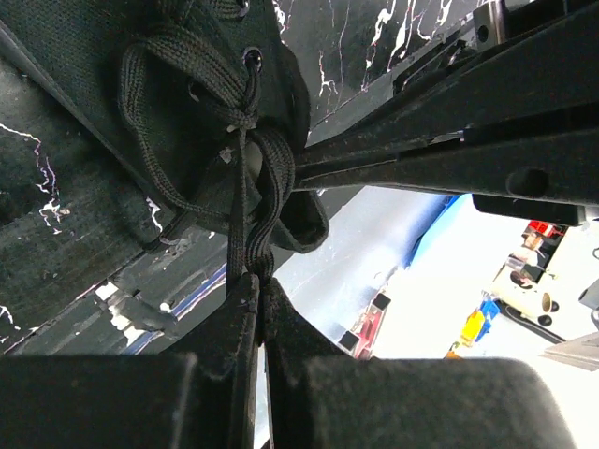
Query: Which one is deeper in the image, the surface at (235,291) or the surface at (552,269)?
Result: It would be the surface at (552,269).
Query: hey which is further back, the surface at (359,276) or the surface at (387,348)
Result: The surface at (387,348).
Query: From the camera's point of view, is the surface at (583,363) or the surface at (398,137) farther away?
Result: Farther: the surface at (583,363)
